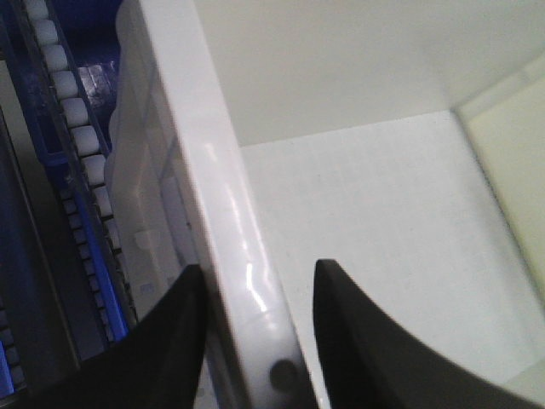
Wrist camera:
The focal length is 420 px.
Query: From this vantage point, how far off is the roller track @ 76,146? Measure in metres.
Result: 0.418 m
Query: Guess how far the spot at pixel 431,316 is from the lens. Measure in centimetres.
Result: 37.4 cm
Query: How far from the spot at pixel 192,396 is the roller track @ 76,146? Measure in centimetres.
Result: 37.9 cm
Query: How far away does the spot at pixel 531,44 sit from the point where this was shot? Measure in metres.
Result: 0.386 m
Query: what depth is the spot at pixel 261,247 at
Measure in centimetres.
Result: 10.4 cm
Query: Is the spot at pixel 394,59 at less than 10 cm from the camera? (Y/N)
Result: N
